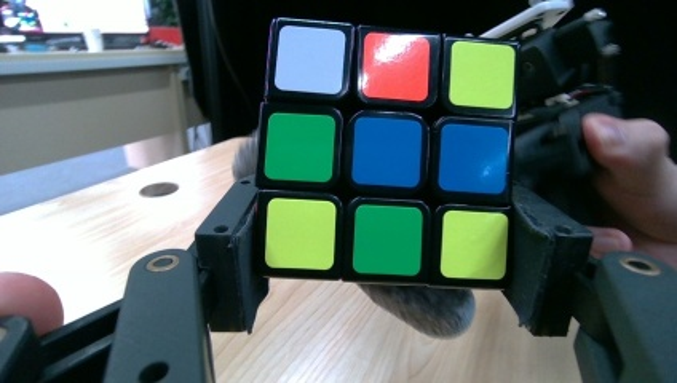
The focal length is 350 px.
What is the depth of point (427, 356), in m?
0.244
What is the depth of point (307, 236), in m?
0.084
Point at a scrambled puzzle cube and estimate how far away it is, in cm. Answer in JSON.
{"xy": [388, 109], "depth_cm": 8.6}
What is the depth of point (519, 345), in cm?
25.7
